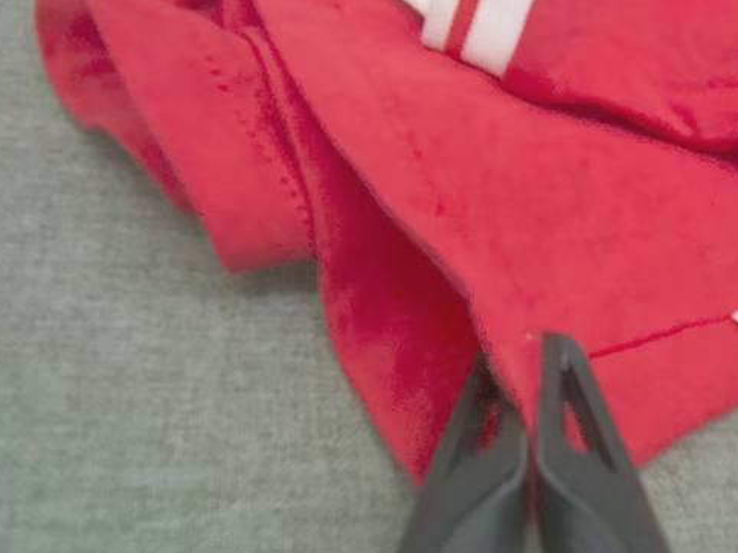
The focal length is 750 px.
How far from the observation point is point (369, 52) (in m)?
0.134

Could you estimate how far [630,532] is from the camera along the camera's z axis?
67 millimetres

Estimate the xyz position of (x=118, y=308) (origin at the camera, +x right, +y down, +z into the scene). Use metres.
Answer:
(-0.035, 0.005, 0.120)

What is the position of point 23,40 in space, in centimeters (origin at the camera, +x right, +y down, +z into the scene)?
(-6.6, -4.6, 16.7)

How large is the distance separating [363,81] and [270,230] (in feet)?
0.103

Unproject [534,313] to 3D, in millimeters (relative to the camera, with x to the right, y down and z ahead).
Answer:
(25, 5, 112)

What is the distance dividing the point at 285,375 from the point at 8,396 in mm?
34

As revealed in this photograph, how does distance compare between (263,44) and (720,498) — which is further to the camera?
(263,44)

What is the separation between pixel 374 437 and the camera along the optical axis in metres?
0.107

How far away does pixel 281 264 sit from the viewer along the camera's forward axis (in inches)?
5.03

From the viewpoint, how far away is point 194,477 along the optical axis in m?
0.102

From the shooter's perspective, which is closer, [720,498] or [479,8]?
[720,498]

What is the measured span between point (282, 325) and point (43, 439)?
0.034m

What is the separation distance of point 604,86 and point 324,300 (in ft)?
0.228

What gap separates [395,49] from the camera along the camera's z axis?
0.140 m

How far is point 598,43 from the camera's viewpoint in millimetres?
143

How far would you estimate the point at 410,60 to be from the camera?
138mm

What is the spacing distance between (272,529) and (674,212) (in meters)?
0.086

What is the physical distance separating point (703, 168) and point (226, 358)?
93 millimetres

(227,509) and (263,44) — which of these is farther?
(263,44)

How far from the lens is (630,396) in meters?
0.106
